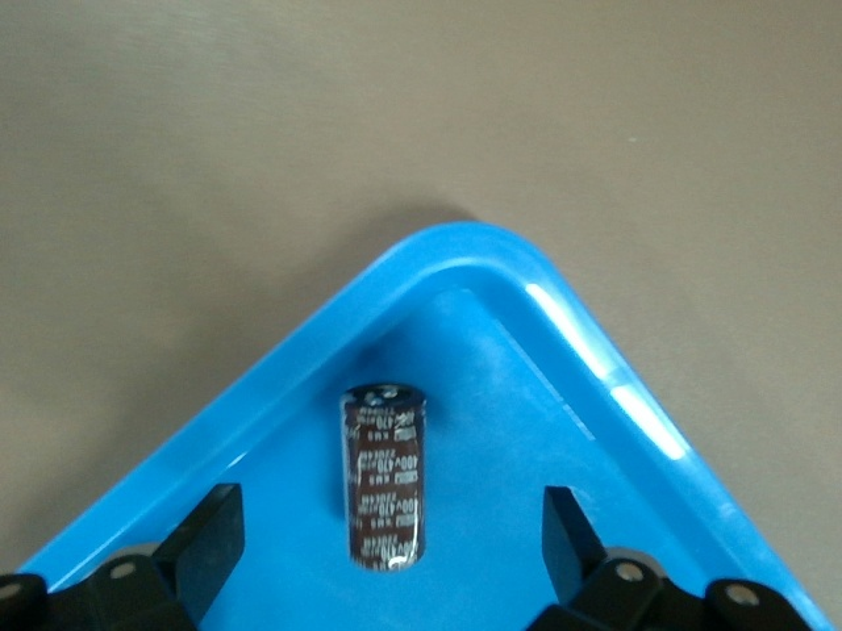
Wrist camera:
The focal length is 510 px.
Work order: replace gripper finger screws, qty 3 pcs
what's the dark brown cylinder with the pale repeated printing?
an electrolytic capacitor
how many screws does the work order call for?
The work order calls for 3 pcs.
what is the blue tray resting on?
The blue tray is on a plain beige-brown surface.
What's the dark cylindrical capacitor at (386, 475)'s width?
1.1 inches.
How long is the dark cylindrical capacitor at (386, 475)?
2.6 inches.
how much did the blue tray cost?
Can't tell the tray's price from the photo.
